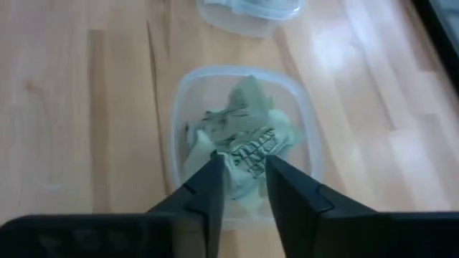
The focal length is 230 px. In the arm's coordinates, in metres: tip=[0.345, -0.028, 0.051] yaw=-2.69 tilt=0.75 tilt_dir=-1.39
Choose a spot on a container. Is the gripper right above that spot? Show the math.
Container: at (208, 83)
Going straight down, the gripper lands at: (240, 173)
Gap right in the picture ≈ -0.012 m
Gap up in the picture ≈ 0.079 m
Picture right, in the arm's axes = (cos(yaw), sin(yaw)) = (cos(-2.69), sin(-2.69)) = (-0.900, -0.436)
Picture up, in the arm's axes = (-sin(yaw), cos(yaw)) = (0.436, -0.900)
Move = gap right × picture right + gap up × picture up = -0.012 × (-0.900, -0.436) + 0.079 × (0.436, -0.900) = (0.045, -0.066) m
New position = tip + move = (0.345, -0.028) + (0.045, -0.066) = (0.390, -0.094) m
Distance to move = √(0.045² + (-0.066)²) = 0.080 m
Lined up (within 0.02 m)? 0.080 ≥ 0.02, so no
